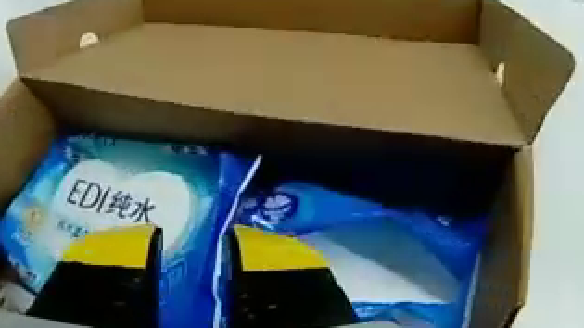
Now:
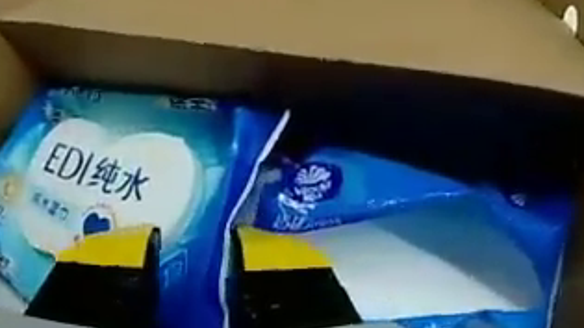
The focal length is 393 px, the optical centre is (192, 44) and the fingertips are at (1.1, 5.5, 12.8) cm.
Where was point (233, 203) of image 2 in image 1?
[221, 225]
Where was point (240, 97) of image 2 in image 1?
[224, 145]
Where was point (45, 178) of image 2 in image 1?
[68, 208]
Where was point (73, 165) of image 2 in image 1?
[92, 197]
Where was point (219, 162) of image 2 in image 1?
[209, 193]
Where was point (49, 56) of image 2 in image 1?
[69, 109]
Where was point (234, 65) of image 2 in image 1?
[221, 123]
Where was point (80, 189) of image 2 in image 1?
[99, 216]
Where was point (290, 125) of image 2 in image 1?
[261, 165]
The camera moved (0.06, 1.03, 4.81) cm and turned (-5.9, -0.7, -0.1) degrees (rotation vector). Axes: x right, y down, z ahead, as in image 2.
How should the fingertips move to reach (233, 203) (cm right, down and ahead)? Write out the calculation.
Match in image 1: (221, 225)
Lens distortion: too large to triangulate
Estimated depth ≈ 12.0 cm
Right of the camera ≈ 1.3 cm
Down from the camera ≈ 5.2 cm
Offset = (right, down, depth) − fingertips = (1.3, 5.2, 12.0) − (1.1, 5.5, 12.8) = (0.2, -0.3, -0.8) cm
Between the fingers? yes
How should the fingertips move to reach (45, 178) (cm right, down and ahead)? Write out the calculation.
Match in image 1: (68, 208)
Lens distortion: large, but it has little effect on this depth
With the camera's turn undone = (68, 208) rotated by (5.9, 0.7, 0.1) degrees = (77, 162)
Disparity in x = 77 − 45 = 32 px
Pixels from centre = 77 − 192 = -115 px
Depth = (focal length × move right − pixels from centre × move ahead) ÷ disparity = (393 × 0.06 − (-115) × 4.81) ÷ 32 = (23.58 − (-553.15)) ÷ 32 = 576.73 ÷ 32 = 18.0 cm
Right of the camera ≈ -7.4 cm
Down from the camera ≈ 6.8 cm
Offset = (right, down, depth) − fingertips = (-7.4, 6.8, 18.0) − (1.1, 5.5, 12.8) = (-8.5, 1.3, 5.2) cm
Between the fingers? no
